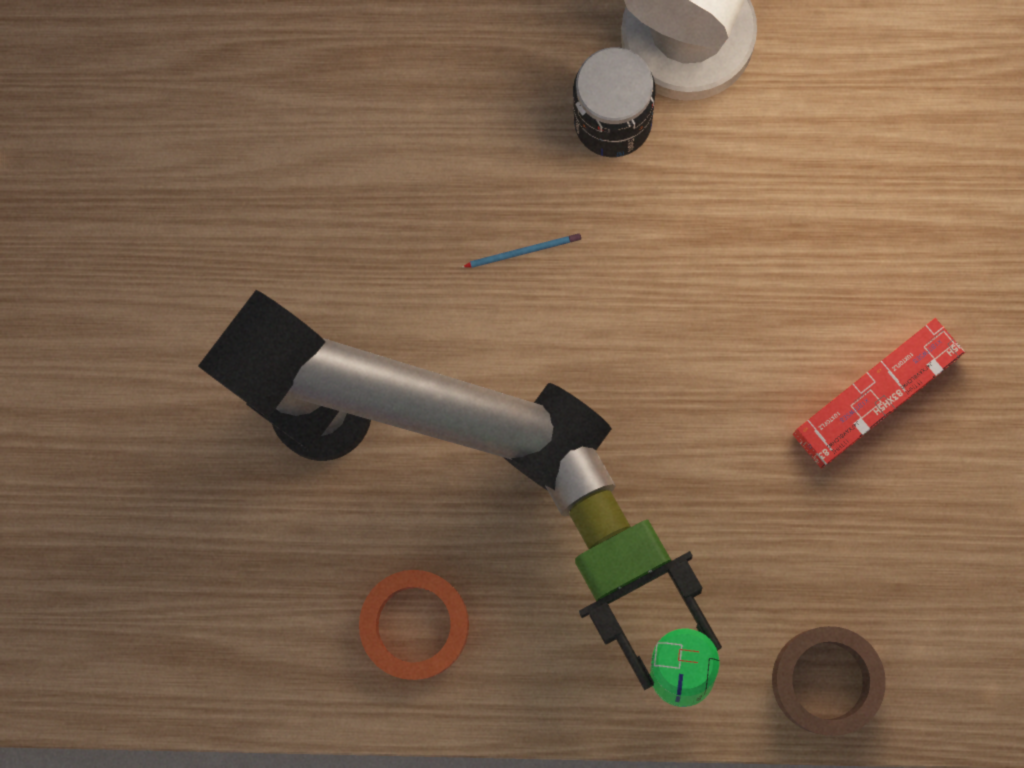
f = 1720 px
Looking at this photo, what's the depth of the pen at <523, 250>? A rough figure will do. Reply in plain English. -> Somewhere near 1.8 metres.
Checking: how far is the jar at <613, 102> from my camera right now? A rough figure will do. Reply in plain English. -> About 1.7 metres.
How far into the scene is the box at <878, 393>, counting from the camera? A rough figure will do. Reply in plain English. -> The box at <878, 393> sits about 1.7 metres away.
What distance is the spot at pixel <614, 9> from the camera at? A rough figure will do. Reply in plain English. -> I'd estimate 1.9 metres.
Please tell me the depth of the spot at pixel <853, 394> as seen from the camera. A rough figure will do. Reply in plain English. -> Depth: 1.7 metres.
